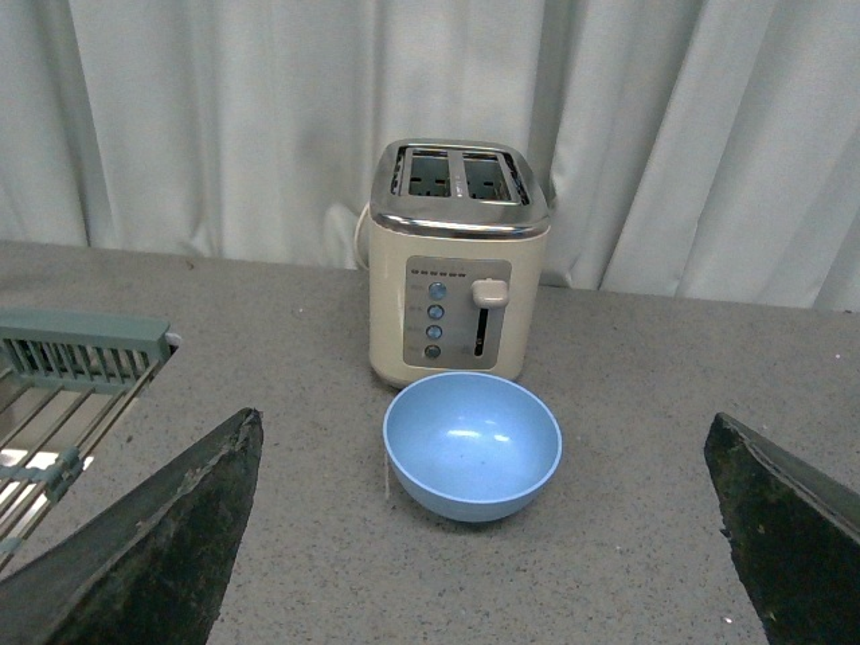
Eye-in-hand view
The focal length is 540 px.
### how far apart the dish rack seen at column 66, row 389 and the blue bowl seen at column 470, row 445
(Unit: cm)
46.4 centimetres

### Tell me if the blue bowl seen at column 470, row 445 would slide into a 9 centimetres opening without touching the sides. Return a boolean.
False

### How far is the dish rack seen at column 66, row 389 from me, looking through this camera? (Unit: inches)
23.5 inches

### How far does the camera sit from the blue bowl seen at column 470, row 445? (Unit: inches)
18.1 inches

